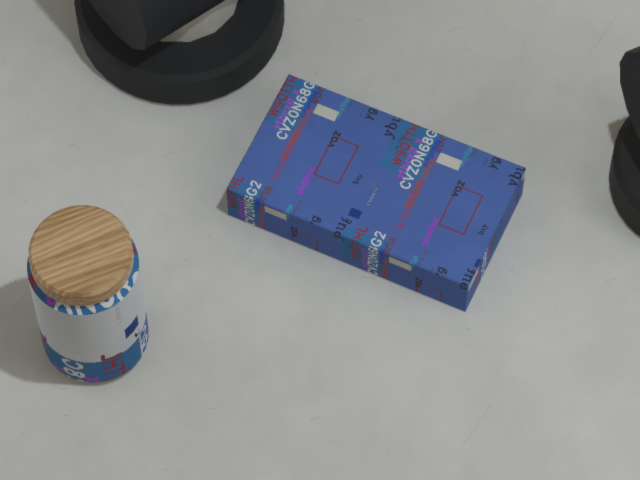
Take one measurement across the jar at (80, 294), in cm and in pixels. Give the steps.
Actual size: about 6.5 cm
Opposite edges: (34, 302), (141, 284)
Size in pixels = sqrt((141 - 34)^2 + (302 - 284)^2) = 109 px
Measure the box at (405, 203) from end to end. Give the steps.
Actual size: about 16.9 cm
Opposite edges: (253, 141), (499, 241)
Size in pixels = sqrt((499 - 253)^2 + (241 - 141)^2) = 266 px
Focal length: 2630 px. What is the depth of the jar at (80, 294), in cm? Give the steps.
Distance = focal length * actual size / size in pixels = 2630 * 6.5 / 109 = 156.8 cm
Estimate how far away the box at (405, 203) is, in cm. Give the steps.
Distance = focal length * actual size / size in pixels = 2630 * 16.9 / 266 = 167.1 cm
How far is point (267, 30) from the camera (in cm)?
172.7
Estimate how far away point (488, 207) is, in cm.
166.3
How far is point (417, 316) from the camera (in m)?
1.669
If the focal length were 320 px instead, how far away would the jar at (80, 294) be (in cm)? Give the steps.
Distance = focal length * actual size / size in pixels = 320 * 6.5 / 109 = 19.1 cm
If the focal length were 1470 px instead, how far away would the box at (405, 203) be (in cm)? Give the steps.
Distance = focal length * actual size / size in pixels = 1470 * 16.9 / 266 = 93.4 cm
